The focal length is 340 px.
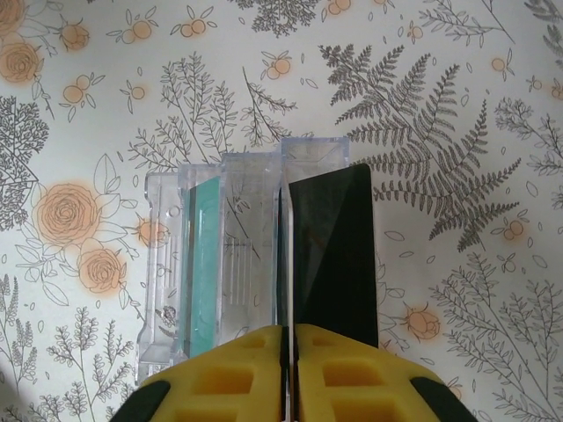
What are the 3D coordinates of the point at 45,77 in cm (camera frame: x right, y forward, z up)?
(-15.5, 22.1, 8.6)

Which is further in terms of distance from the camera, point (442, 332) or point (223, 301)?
point (442, 332)

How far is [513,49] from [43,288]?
335mm

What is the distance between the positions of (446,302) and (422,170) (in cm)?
8.3

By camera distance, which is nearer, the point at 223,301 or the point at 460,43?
the point at 223,301

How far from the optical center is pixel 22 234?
0.695ft

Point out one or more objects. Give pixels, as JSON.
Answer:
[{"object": "clear tray", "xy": [163, 264]}]

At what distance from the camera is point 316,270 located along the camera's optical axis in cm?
9.7

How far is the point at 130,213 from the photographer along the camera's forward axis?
0.213m

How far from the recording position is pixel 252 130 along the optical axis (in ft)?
0.713

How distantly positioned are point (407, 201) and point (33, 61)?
257 millimetres

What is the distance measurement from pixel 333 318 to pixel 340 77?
17.3 cm

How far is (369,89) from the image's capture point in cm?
22.0

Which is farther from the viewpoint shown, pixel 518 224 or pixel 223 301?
pixel 518 224

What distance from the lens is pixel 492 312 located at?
207 mm

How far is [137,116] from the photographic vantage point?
0.218 metres

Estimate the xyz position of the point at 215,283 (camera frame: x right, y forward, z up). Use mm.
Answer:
(-28, 139, -29)

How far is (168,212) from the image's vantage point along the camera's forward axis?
21.2 centimetres
